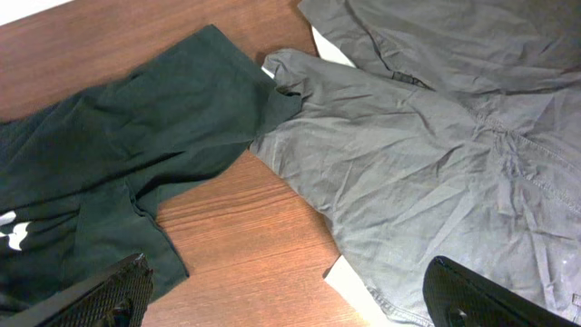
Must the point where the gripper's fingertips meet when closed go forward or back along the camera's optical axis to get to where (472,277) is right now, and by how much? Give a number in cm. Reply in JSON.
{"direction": "back", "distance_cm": 2.0}

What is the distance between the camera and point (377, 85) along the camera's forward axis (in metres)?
0.386

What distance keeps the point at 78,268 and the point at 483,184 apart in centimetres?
58.3

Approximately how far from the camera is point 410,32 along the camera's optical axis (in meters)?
0.389

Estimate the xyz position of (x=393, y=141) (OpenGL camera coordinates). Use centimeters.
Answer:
(13.7, 2.8, -38.1)

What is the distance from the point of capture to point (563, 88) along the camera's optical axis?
367mm

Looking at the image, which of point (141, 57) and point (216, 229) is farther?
point (141, 57)

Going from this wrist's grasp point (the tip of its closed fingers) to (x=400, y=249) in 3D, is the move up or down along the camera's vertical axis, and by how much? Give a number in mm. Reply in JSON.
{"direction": "down", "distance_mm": 73}

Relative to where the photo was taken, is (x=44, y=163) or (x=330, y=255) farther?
(x=44, y=163)

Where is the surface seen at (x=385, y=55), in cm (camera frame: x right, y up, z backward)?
(13.0, 14.2, -39.0)

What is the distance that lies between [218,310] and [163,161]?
0.231 metres

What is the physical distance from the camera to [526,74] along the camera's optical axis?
373mm

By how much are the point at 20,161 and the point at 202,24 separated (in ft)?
1.167

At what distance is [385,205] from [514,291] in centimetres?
18.3

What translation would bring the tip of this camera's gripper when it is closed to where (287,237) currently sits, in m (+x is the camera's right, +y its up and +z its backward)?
(-0.001, -0.073, -0.329)

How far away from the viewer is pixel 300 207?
1.397ft

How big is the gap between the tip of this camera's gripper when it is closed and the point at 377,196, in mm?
303

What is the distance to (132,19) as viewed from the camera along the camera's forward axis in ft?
1.587

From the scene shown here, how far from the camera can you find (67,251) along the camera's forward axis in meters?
0.442

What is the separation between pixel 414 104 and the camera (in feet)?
1.235

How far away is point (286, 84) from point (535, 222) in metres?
0.361

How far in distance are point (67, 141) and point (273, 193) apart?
0.330 m

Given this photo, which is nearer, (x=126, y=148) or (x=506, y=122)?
(x=506, y=122)

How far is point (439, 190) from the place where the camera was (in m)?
0.374

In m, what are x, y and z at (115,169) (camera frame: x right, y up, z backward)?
(-0.259, -0.010, -0.440)
